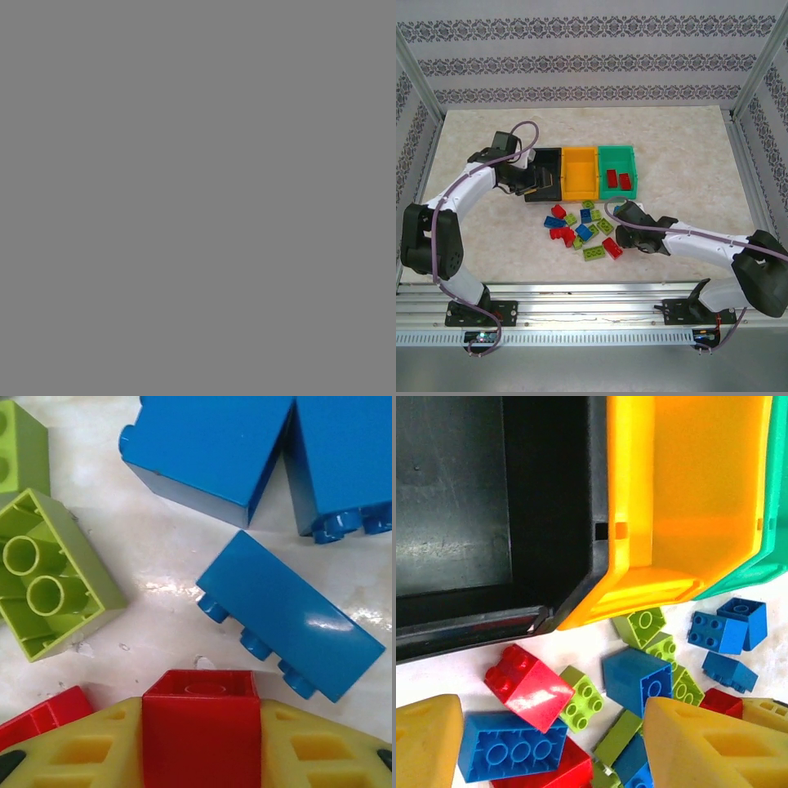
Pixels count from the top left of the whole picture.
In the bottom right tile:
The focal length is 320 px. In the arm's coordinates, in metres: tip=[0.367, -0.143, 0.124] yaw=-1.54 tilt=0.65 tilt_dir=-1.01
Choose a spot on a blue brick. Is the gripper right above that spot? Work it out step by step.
Blue brick: at (511, 747)
Where the gripper would land: (470, 648)
Gap right in the image ≈ 0.029 m
Gap up in the image ≈ -0.071 m
Image right, in the arm's axes = (cos(yaw), sin(yaw)) = (cos(-1.54), sin(-1.54)) = (0.031, -1.000)
Image up, in the arm's axes = (-sin(yaw), cos(yaw)) = (1.000, 0.031)
Move = gap right × image right + gap up × image up = 0.029 × (0.031, -1.000) + (-0.071) × (1.000, 0.031) = (-0.070, -0.031) m
Target = tip + move = (0.367, -0.143) + (-0.070, -0.031) = (0.297, -0.174) m
Length of the move = √((-0.070)² + (-0.031)²) = 0.077 m
Lined up (within 0.02 m)? 0.077 ≥ 0.02, so no
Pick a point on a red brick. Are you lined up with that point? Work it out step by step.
Red brick: at (527, 684)
Where the gripper would land: (470, 648)
Gap right in the image ≈ 0.034 m
Gap up in the image ≈ -0.029 m
Image right, in the arm's axes = (cos(yaw), sin(yaw)) = (cos(-1.54), sin(-1.54)) = (0.031, -1.000)
Image up, in the arm's axes = (-sin(yaw), cos(yaw)) = (1.000, 0.031)
Move = gap right × image right + gap up × image up = 0.034 × (0.031, -1.000) + (-0.029) × (1.000, 0.031) = (-0.028, -0.035) m
Target = tip + move = (0.367, -0.143) + (-0.028, -0.035) = (0.339, -0.178) m
Length of the move = √((-0.028)² + (-0.035)²) = 0.045 m
Lined up (within 0.02 m)? 0.045 ≥ 0.02, so no
